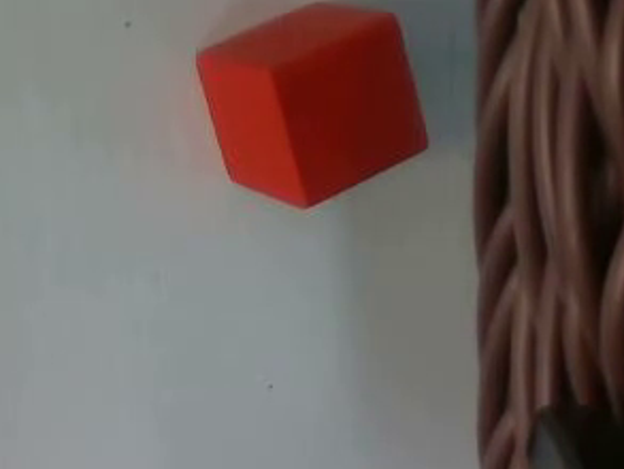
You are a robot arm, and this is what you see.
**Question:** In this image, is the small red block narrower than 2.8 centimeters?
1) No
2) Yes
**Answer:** 1

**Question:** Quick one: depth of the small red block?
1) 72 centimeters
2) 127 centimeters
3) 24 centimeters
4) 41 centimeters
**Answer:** 3

